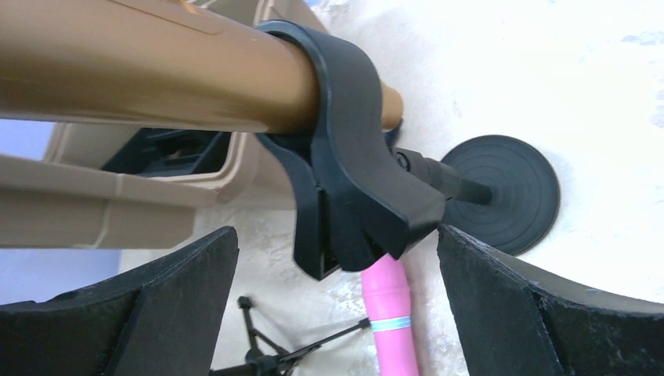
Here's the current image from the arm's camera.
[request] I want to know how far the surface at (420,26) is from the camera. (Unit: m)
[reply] 0.411
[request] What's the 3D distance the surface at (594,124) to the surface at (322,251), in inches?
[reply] 11.1
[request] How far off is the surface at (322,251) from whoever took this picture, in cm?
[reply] 13.4
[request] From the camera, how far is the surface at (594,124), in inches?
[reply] 11.2
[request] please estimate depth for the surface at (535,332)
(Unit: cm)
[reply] 7.4
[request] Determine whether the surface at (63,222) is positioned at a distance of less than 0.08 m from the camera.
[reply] no
